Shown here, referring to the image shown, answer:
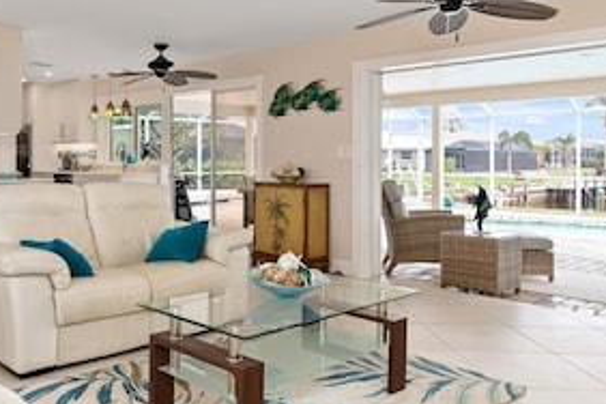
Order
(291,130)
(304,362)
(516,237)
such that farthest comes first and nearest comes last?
(291,130), (516,237), (304,362)

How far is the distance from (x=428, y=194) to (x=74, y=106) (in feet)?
21.0

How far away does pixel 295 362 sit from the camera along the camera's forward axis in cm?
290

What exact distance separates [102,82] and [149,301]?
697 centimetres

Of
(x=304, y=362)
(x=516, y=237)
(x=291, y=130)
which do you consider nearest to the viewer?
(x=304, y=362)

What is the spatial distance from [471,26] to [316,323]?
3.20 metres

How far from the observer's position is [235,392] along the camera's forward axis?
2.45 m

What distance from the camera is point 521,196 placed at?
12419mm

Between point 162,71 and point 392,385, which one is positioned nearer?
point 392,385

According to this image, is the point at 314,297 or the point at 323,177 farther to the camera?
the point at 323,177

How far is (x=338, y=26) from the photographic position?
227 inches

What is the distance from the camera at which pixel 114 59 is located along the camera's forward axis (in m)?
7.17

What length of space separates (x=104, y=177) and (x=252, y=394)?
6510mm

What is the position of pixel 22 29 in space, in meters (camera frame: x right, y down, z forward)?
(-2.58, -1.59, 5.31)

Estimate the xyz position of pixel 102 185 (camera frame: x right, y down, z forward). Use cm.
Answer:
(-141, -11, 416)

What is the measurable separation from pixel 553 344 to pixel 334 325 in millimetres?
1495

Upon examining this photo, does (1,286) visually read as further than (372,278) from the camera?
No

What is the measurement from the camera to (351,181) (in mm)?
6217

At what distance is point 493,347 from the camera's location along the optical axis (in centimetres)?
409

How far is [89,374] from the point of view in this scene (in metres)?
3.19

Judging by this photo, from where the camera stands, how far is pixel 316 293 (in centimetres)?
346

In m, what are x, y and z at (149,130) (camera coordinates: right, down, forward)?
(-2.46, -1.15, 9.55)

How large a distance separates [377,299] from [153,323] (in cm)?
130
